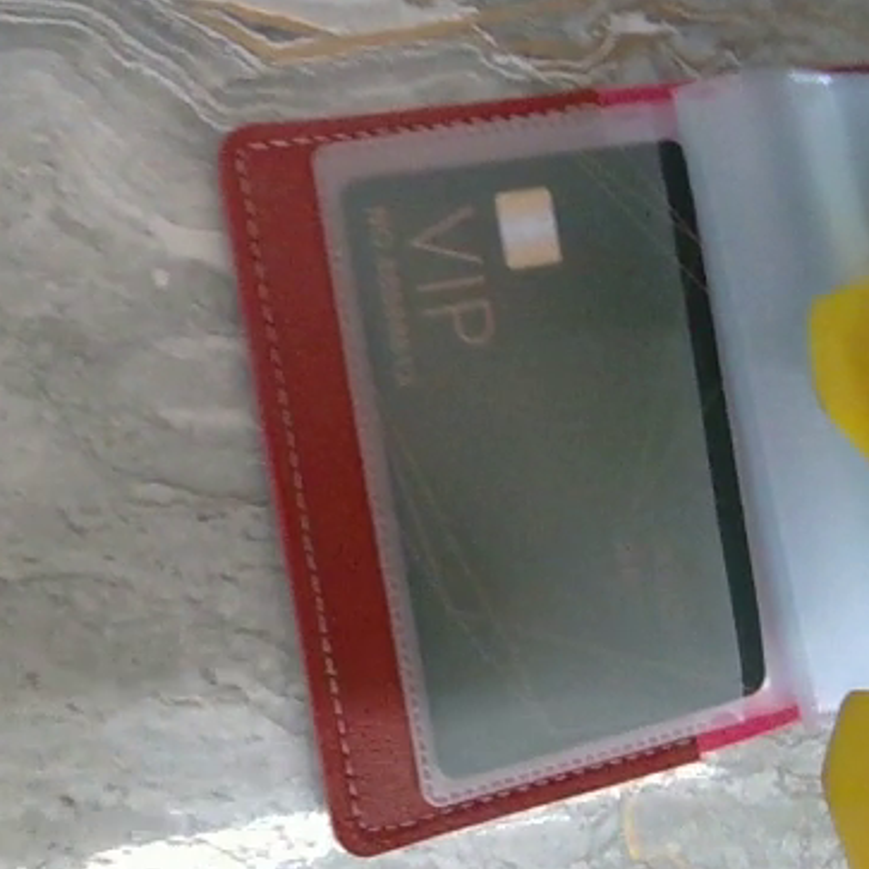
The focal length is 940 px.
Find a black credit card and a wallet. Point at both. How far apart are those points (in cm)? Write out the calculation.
Black credit card: pixel (542, 396), depth ≈ 13.6 cm
Wallet: pixel (597, 551), depth ≈ 13.9 cm
Gap across the image ≈ 2.5 cm
Depth gap = 13.9 - 13.6 = 0.3 cm
Total distance = sqrt(gap across the image^2 + depth gap^2) = sqrt(2.5^2 + 0.3^2) = 2.5 cm
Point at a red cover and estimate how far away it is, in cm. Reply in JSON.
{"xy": [377, 807], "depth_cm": 13.4}
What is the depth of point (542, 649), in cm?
13.7
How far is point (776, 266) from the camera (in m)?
0.146
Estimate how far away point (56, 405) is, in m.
0.131
